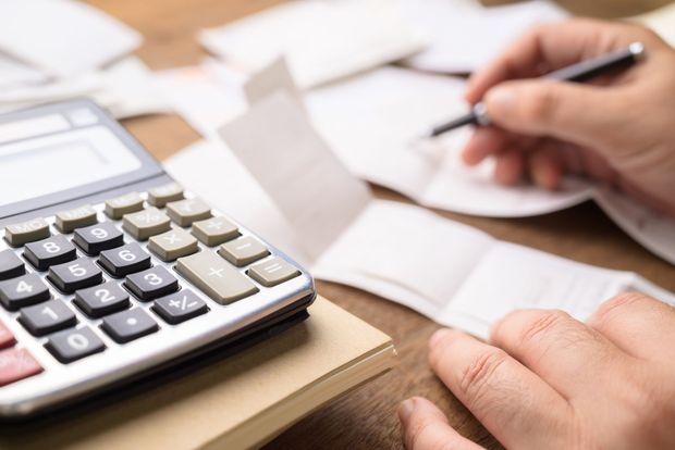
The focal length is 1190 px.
The depth of the pen is 0.531 metres.
The range from the camera to the black calculator button at 74,345 is 0.339 metres.
In the comparison between point 184,384 and point 274,134, the closer to the camera is point 184,384.
